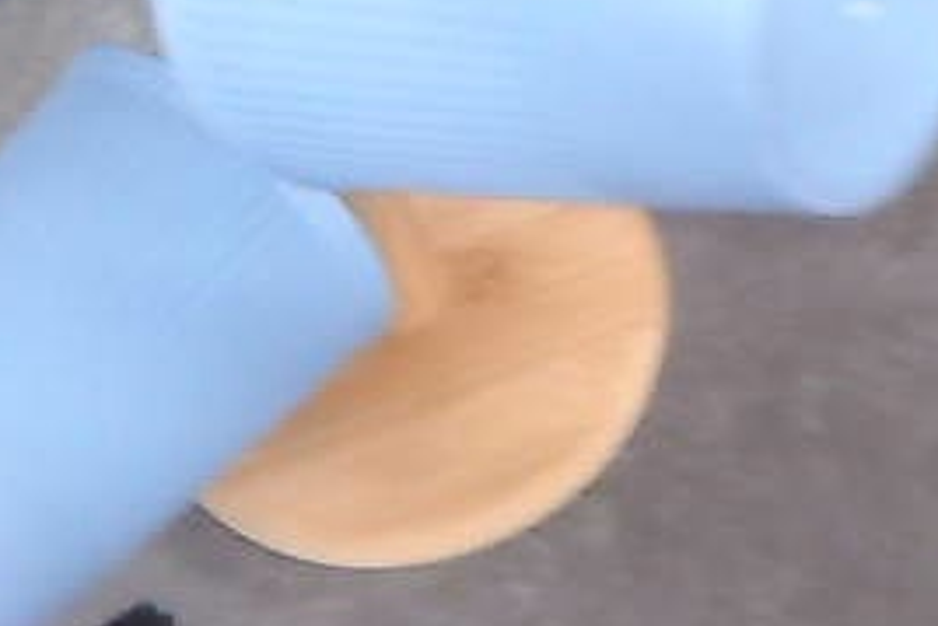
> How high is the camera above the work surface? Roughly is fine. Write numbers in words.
Forty-one centimetres
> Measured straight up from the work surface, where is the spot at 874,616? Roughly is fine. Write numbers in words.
Zero centimetres
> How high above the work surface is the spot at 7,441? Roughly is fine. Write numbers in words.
Sixteen centimetres
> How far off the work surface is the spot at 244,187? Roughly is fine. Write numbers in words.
Sixteen centimetres
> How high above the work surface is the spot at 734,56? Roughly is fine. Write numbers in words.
Twenty-four centimetres
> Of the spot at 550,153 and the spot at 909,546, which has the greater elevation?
The spot at 550,153
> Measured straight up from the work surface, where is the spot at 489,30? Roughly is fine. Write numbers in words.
Twenty-three centimetres
